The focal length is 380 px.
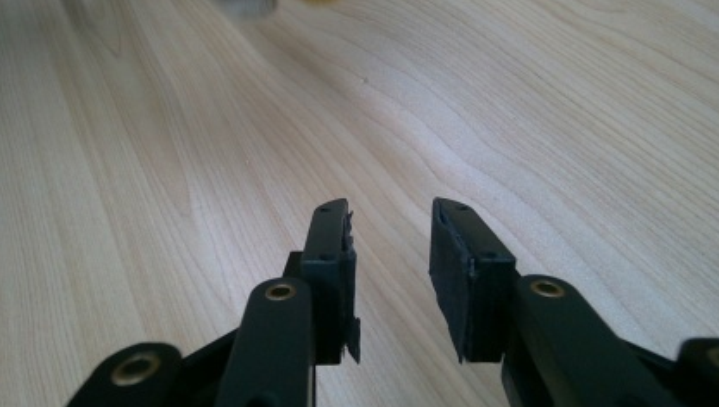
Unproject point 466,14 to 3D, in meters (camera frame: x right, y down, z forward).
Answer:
(0.058, -0.102, 0.202)

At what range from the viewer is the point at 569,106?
17.1 centimetres

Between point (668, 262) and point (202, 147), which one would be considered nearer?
point (668, 262)

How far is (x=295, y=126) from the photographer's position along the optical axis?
0.19 meters

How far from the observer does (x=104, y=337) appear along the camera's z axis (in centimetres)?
16.4

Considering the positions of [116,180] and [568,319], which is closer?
[568,319]

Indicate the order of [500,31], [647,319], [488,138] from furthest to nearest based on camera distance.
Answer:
[500,31] > [488,138] > [647,319]

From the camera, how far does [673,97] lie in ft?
0.54

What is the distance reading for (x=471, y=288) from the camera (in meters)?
0.07

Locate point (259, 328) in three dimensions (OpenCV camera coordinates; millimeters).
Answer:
(-16, 20, 60)

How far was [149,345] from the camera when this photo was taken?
6.0 cm

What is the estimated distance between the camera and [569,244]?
0.484 ft

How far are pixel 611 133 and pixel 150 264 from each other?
0.22 metres

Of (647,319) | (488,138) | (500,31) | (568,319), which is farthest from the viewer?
(500,31)

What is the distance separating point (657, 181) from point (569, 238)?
44 mm

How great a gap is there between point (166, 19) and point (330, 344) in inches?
10.16

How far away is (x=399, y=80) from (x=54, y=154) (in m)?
0.20

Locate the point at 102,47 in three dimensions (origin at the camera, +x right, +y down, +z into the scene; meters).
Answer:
(-0.171, -0.104, 0.246)

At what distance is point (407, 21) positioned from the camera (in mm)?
207

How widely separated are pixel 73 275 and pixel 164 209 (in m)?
0.05

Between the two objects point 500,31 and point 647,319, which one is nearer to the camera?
point 647,319

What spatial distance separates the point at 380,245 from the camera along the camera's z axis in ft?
0.52

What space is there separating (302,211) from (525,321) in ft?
0.40
